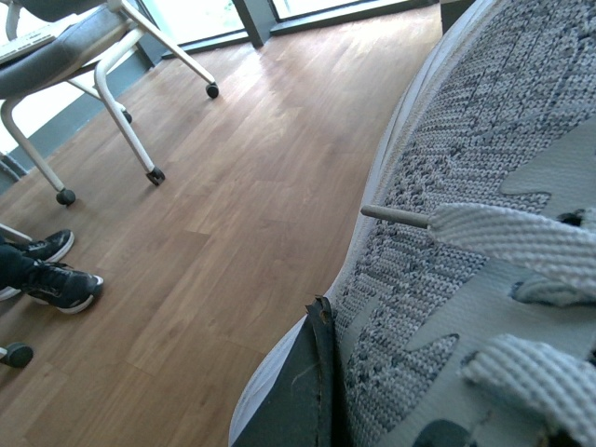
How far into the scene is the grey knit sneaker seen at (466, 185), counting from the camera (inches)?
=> Maybe 3.2in.
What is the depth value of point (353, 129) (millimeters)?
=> 1042mm or so.
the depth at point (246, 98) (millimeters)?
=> 1504mm or so.
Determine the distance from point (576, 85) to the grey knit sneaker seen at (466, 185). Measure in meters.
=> It's about 0.028m.
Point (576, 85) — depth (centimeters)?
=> Approximately 7.3cm.
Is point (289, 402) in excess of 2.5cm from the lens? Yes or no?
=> yes
